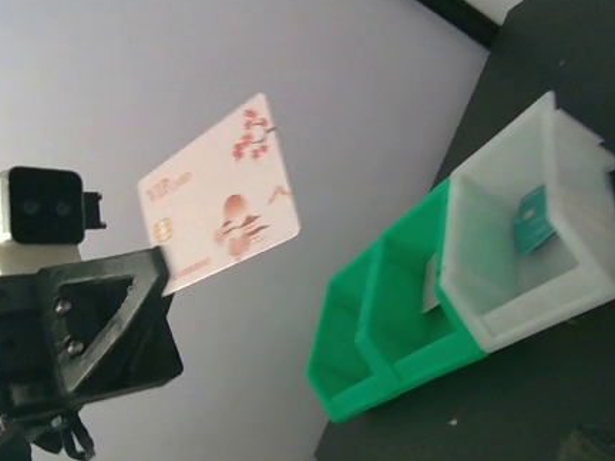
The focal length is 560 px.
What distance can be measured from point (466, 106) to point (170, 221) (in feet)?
2.209

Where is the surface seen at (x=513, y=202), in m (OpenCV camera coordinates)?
(0.198, -0.026, 0.549)

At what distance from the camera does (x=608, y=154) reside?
468 millimetres

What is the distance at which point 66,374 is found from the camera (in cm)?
25.1

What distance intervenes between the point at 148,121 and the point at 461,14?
0.498 metres

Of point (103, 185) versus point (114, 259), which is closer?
point (114, 259)

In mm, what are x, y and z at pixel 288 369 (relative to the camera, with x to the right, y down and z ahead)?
(-27, 192, 759)

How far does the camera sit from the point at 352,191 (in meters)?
0.812

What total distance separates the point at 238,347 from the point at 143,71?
38.5 cm

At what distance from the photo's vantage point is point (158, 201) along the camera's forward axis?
23.9cm

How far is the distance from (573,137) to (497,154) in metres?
0.078

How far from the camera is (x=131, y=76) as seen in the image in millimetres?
724

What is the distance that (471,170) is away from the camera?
0.535 meters

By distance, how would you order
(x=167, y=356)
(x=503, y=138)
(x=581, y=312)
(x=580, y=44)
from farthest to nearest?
(x=580, y=44), (x=503, y=138), (x=581, y=312), (x=167, y=356)

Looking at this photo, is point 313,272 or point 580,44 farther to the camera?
point 313,272

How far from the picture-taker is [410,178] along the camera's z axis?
84.5 cm

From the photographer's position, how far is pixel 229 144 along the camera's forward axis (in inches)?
8.39
